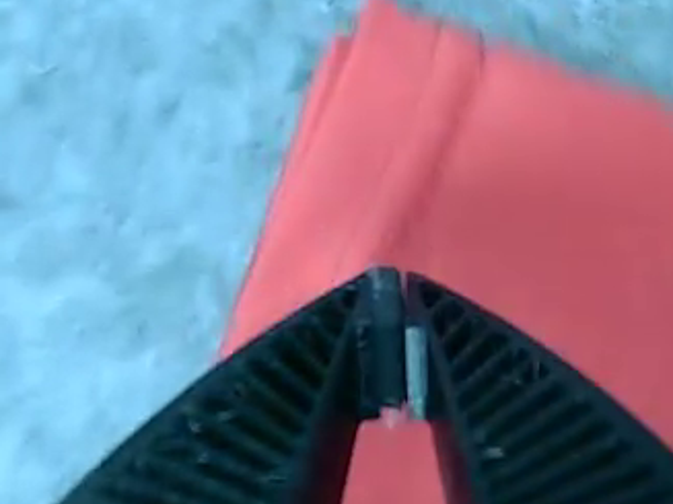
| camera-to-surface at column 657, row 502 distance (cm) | 8.6 |
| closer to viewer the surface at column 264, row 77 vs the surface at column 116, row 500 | surface at column 116, row 500 |
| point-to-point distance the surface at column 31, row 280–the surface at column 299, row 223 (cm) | 4.3 |
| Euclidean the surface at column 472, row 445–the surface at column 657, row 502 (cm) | 1.9 |
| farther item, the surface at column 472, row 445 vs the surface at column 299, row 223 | surface at column 299, row 223 |
